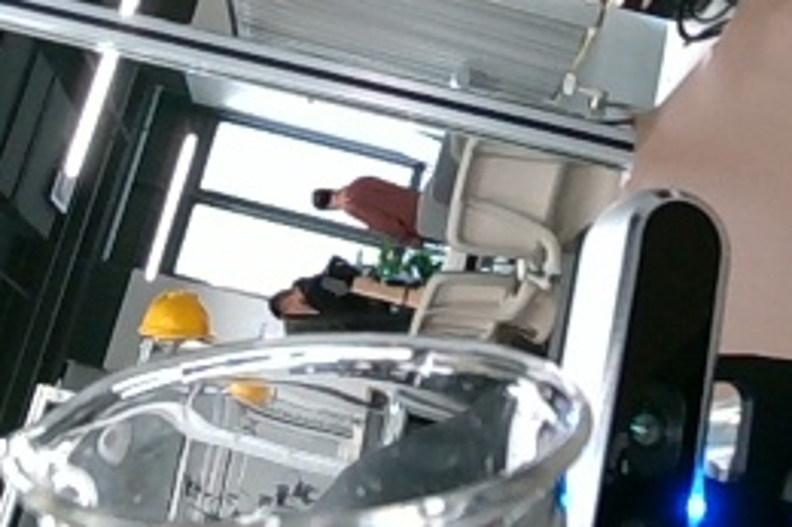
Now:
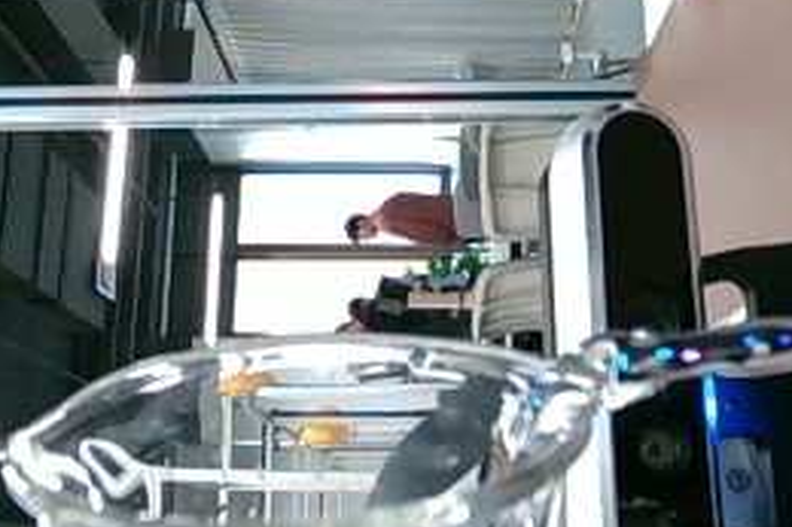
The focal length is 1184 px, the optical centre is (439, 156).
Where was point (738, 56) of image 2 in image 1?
[749, 139]
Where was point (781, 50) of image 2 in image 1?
out of view
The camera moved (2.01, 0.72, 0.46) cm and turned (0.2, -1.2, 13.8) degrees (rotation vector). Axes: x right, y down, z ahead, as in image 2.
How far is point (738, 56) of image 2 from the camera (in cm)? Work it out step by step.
Same point in image 1: (749, 139)
Lens distortion: small
With the camera's turn undone = (749, 139) rotated by (-0.2, 1.2, -13.8) degrees = (763, 66)
Disparity in x = 763 − 738 = 25 px
Pixels from centre = 763 − 439 = 324 px
Depth = (focal length × move right − pixels from centre × move ahead) ÷ disparity = (1184 × 2.01 − 324 × 0.46) ÷ 25 = (2379.84 − 149.04) ÷ 25 = 2230.8 ÷ 25 = 89.2 cm
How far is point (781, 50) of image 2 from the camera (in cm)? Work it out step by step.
Same point in image 1: out of view, so can't triangulate
Depth ≈ 77.5 cm
